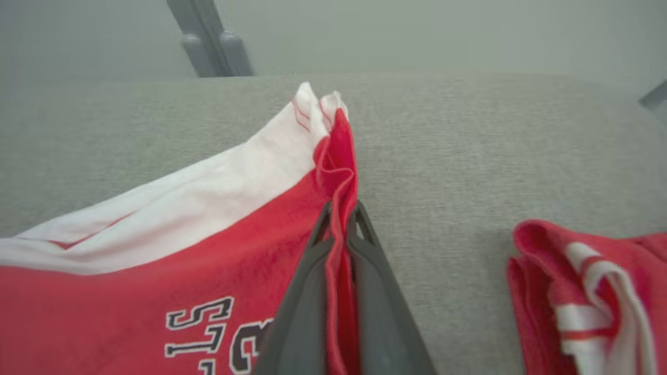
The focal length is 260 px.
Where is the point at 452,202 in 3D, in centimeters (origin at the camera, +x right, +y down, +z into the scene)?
(7.7, 1.1, 16.6)

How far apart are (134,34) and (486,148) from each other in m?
0.59

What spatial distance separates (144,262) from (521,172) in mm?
251

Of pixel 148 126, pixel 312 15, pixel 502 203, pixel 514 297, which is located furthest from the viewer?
pixel 312 15

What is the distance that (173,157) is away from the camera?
0.582 feet

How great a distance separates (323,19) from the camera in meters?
0.43

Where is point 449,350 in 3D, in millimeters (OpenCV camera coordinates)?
(59, 83, 128)

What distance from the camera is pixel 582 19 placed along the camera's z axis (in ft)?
1.44

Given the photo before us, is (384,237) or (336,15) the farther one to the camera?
(336,15)

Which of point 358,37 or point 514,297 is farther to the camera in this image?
point 358,37

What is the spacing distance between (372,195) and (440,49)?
0.46 m

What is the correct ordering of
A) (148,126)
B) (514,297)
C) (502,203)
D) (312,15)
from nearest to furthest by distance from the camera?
(514,297) < (502,203) < (148,126) < (312,15)

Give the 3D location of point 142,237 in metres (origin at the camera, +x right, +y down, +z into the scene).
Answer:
(-0.107, 0.029, 0.142)

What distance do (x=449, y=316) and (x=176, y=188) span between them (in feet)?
0.57

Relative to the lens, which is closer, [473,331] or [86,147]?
[473,331]

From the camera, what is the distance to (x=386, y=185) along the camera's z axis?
17.0cm

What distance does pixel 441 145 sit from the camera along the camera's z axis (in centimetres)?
19.0

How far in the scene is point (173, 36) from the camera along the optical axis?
45.3cm

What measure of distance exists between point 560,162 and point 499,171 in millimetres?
55

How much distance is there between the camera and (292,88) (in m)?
0.22

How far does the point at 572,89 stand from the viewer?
0.789 feet

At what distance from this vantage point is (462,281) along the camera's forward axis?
0.14 metres

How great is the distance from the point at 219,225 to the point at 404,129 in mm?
146
